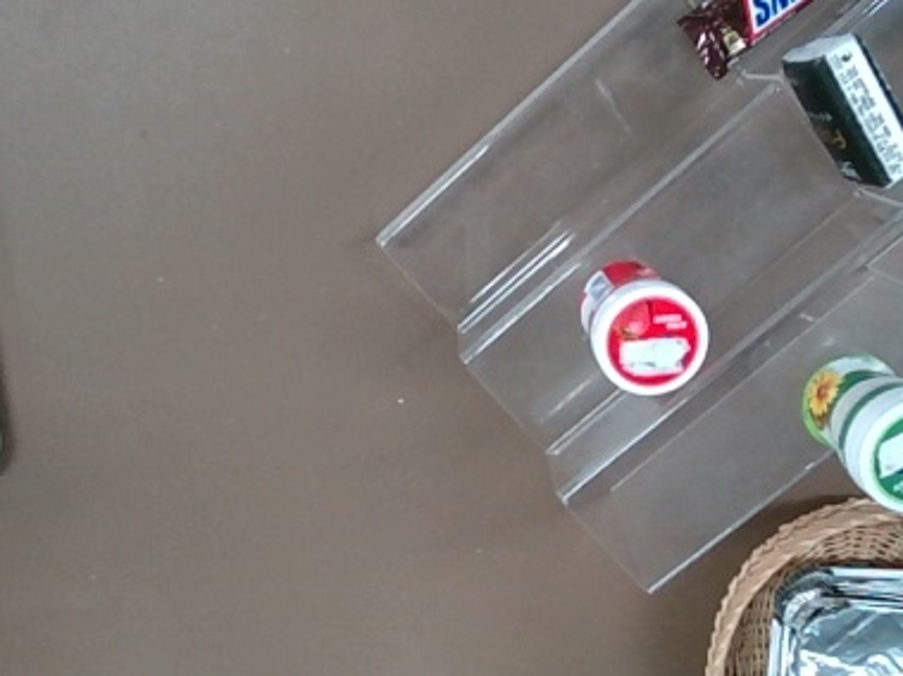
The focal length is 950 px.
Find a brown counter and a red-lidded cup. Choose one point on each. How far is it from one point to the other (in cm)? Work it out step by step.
Brown counter: at (284, 105), depth ≈ 55.7 cm
Red-lidded cup: at (644, 329), depth ≈ 39.9 cm
Difference in the image plane ≈ 23.6 cm
Depth difference = 55.7 - 39.9 = 15.8 cm
Total distance = sqrt(difference in the image plane^2 + depth difference^2) = sqrt(23.6^2 + 15.8^2) = 28.4 cm
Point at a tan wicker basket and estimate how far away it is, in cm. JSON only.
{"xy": [746, 631], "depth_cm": 65.7}
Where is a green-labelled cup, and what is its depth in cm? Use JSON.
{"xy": [894, 434], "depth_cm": 37.7}
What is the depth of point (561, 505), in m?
0.637
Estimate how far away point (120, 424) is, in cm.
61.3
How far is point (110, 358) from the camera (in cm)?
59.9
